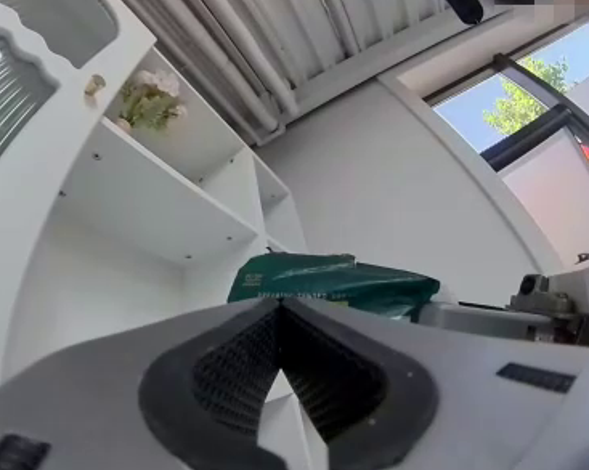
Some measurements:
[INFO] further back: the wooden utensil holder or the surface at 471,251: wooden utensil holder not found
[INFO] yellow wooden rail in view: no
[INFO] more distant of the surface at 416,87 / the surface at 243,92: the surface at 416,87
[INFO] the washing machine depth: can't see any washing machine
